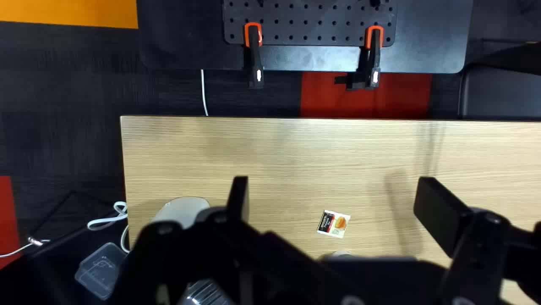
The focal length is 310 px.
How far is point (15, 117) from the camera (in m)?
1.33
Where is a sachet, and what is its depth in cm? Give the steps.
Pixel: (334, 223)
Edges: (330, 236), (337, 212)
Apparent span = sqrt((337 - 330)**2 + (236 - 212)**2) = 25 px
Physical span ~ 5.8 cm
Distance from the camera = focal length * physical span / apparent span = 310 * 5.8 / 25 = 71.9 cm
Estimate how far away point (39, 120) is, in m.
1.34
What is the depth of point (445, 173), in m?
0.72
